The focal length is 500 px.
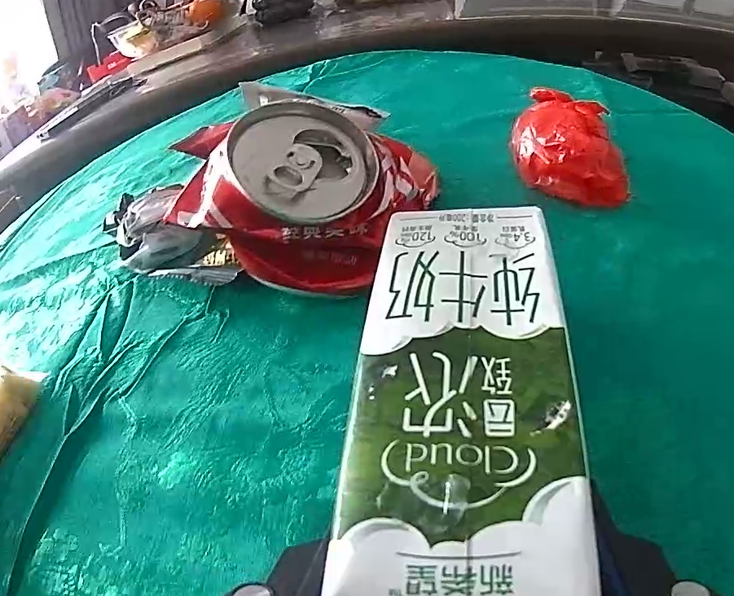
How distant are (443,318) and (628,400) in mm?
64

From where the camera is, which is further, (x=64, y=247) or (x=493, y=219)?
(x=64, y=247)

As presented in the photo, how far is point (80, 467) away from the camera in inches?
6.21

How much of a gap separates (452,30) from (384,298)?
1.458ft

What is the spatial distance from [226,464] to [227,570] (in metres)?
0.04

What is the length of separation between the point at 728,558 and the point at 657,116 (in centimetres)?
29.2

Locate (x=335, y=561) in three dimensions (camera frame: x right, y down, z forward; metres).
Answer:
(-0.007, 0.044, 0.077)

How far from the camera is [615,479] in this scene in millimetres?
112

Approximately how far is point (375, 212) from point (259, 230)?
3.9 cm

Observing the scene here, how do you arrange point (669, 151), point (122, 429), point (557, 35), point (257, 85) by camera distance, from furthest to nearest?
point (557, 35) > point (257, 85) > point (669, 151) > point (122, 429)

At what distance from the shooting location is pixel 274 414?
15.5 centimetres

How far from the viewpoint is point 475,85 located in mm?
366

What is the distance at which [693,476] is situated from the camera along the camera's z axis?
105 millimetres

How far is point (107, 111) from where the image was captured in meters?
0.57

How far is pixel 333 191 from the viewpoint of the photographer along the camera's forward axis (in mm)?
165

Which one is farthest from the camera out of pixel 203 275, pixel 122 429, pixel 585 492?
pixel 203 275

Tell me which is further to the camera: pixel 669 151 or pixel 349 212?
pixel 669 151

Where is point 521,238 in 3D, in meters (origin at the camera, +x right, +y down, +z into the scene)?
(0.041, -0.017, 0.132)

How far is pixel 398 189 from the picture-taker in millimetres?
180

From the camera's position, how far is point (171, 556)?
12.4cm

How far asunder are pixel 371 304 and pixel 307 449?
5.1 centimetres

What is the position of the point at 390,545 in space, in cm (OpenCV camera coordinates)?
(0.3, 4.1, 7.6)

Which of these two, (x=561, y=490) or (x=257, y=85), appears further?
(x=257, y=85)
